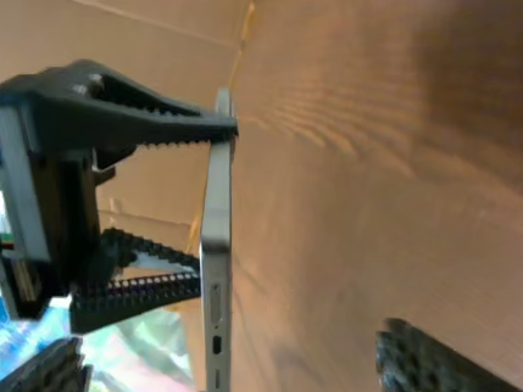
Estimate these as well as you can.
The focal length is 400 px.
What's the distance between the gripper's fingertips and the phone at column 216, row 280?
approx. 25 millimeters
